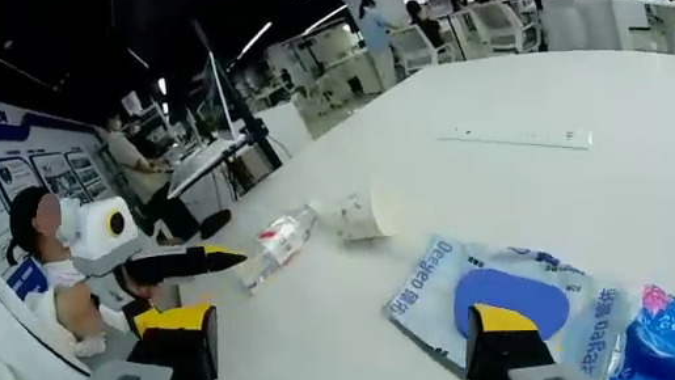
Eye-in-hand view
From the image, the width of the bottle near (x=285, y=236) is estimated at 59 mm.
